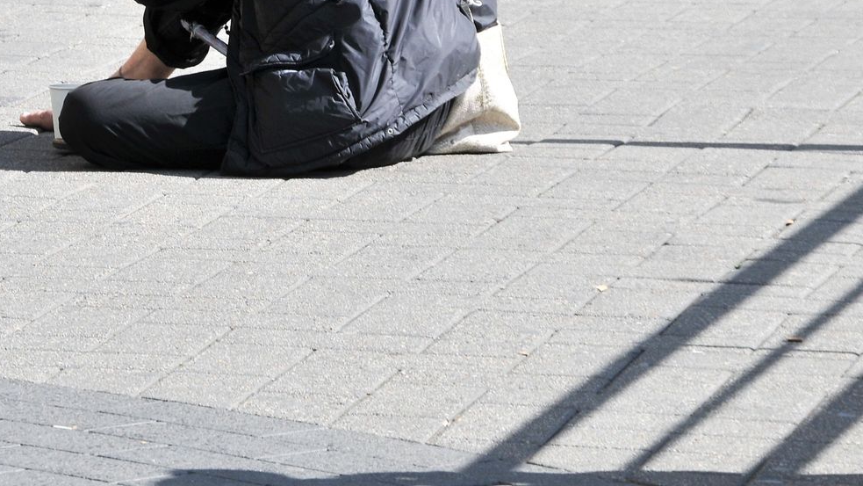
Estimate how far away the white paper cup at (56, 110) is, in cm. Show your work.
Opposite edges: (70, 82), (53, 143)
Physical size ≈ 12.9 cm
Apparent size = sqrt((70 - 53)^2 + (143 - 82)^2) = 63 px
Focal length ≈ 5310 px
Distance = focal length * physical size / apparent size = 5310 * 12.9 / 63 = 1087.3 cm
